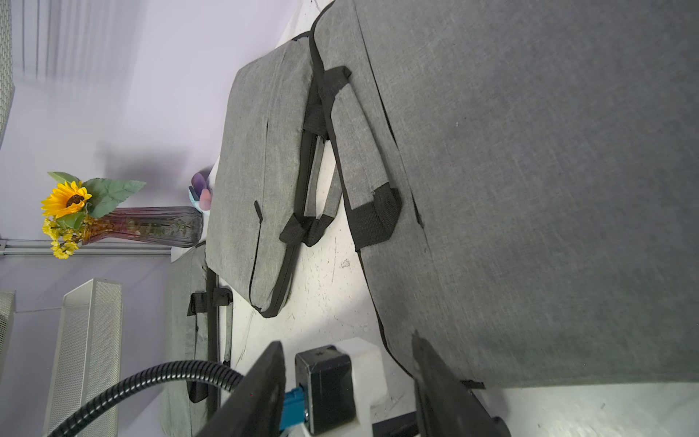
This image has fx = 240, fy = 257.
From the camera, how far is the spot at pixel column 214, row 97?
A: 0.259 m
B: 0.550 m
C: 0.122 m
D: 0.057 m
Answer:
B: 0.550 m
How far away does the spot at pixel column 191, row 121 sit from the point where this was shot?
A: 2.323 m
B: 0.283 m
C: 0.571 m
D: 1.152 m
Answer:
C: 0.571 m
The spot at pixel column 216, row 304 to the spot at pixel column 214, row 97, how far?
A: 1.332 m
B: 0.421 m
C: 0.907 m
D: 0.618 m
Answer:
B: 0.421 m
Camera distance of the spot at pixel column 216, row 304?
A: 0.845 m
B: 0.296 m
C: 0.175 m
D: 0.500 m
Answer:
D: 0.500 m
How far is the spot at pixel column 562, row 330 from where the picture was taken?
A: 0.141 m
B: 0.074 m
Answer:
A: 0.141 m
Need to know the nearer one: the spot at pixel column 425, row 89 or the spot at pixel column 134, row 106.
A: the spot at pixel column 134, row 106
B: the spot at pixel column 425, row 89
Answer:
B: the spot at pixel column 425, row 89
